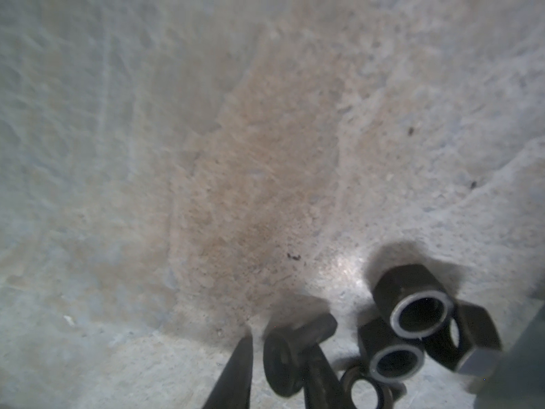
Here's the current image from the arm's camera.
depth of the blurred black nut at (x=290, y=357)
8.0 cm
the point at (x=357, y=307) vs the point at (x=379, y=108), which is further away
the point at (x=357, y=307)
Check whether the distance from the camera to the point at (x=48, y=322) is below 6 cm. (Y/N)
N
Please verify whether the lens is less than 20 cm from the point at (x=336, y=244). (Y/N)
Y
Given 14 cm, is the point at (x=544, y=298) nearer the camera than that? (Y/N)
Y
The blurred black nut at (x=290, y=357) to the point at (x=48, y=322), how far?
9.4 cm
